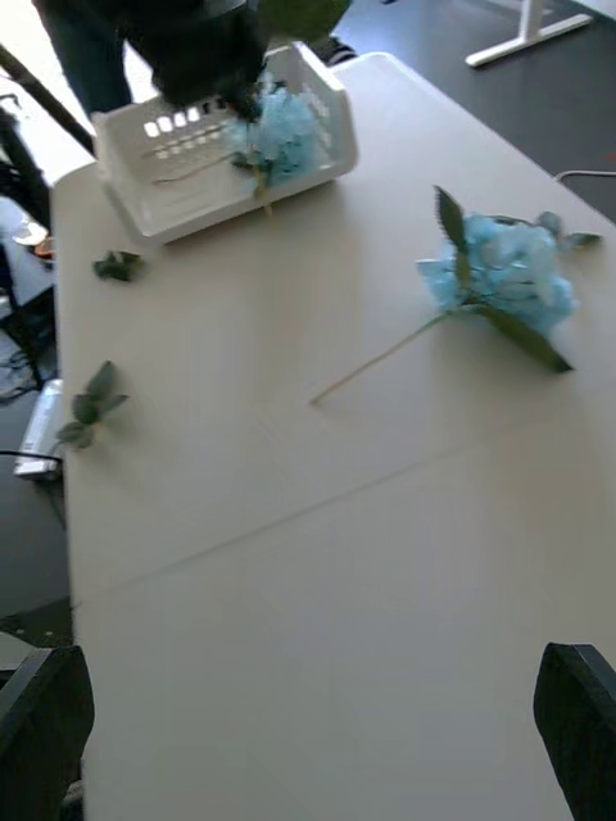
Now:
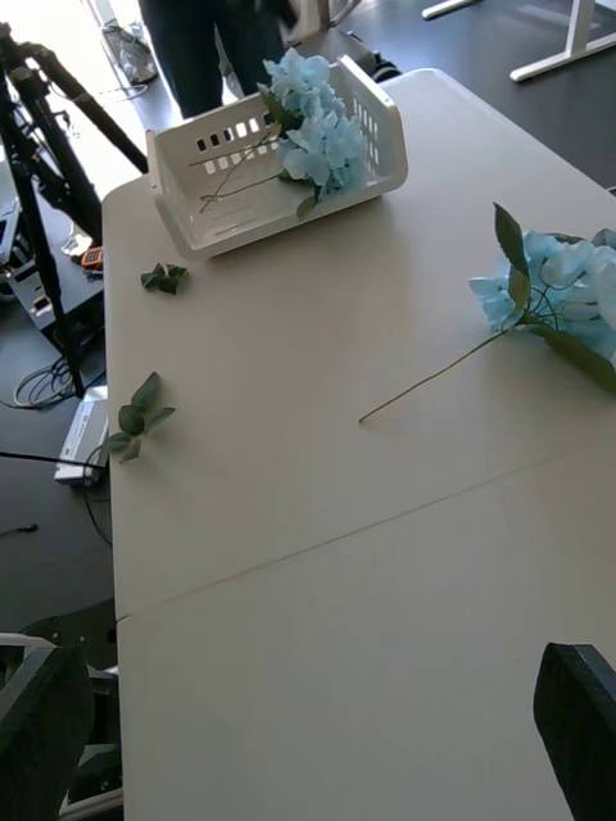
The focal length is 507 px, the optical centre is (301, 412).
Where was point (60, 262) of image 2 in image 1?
[14, 252]
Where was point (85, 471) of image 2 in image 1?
[48, 465]
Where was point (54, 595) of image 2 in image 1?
[19, 591]
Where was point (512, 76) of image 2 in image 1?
[469, 61]
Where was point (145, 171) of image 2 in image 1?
[95, 157]
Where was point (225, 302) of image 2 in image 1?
[179, 288]
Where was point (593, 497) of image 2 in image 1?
[533, 468]
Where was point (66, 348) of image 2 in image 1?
[23, 341]
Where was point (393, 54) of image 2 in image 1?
[352, 37]
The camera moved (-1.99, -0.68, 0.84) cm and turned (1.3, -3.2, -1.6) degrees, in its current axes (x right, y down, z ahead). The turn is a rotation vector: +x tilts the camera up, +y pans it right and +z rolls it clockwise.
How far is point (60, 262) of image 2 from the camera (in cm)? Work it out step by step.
Same point in image 1: (14, 252)
Lens distortion: small
Corrected for the turn = (14, 252) rotated by (-1.3, 3.2, 1.6) degrees = (56, 262)
Shift in x = 56 − 60 = -4 px, too small to triangulate
Depth ≈ 200.1 cm
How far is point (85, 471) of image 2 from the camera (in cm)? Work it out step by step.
Same point in image 1: (48, 465)
Lens distortion: small
Corrected for the turn = (48, 465) rotated by (-1.3, 3.2, 1.6) degrees = (80, 469)
Shift in x = 80 − 85 = -5 px, too small to triangulate
Depth ≈ 146.9 cm
